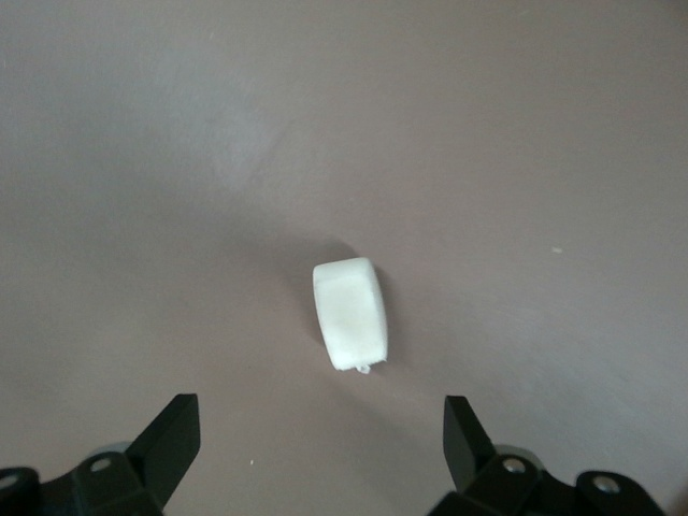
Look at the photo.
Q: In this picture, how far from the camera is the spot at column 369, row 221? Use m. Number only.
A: 0.268
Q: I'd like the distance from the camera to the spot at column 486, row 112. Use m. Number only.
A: 0.262
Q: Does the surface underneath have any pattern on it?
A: No, it's a plain greyish-brown surface with just a few tiny pale specks.
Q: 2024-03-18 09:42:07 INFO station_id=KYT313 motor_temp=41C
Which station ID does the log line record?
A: The log line records the station ID KYT313.
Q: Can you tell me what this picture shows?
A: A small white block-like object with rounded edges lies on a plain greyish-brown surface, with two black gripper jaws reaching in from the bottom of the view.
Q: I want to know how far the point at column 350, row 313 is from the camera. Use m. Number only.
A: 0.229
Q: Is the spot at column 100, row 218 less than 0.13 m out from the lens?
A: no
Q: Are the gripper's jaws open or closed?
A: The gripper's jaws are open, with a wide gap between them.
